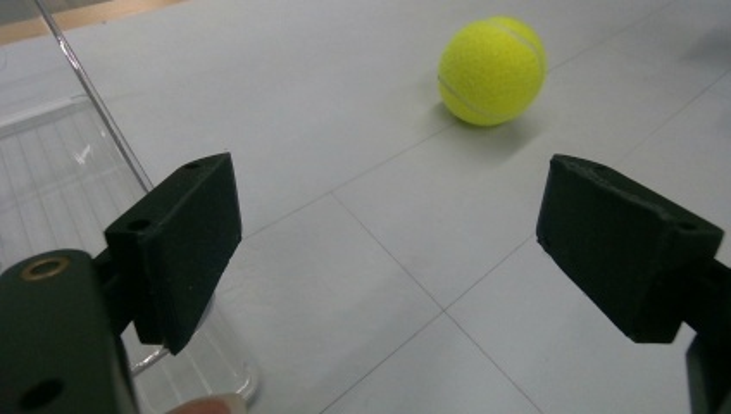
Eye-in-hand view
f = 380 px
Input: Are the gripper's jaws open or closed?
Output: The gripper's jaws are open.
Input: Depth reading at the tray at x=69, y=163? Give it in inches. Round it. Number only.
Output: 9
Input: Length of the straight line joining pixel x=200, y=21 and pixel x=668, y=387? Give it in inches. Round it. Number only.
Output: 17
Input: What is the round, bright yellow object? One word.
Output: Ball
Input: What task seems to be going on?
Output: Probably picking up a tennis ball
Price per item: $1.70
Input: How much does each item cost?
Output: $1.70 each
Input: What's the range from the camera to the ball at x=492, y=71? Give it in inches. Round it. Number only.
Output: 9
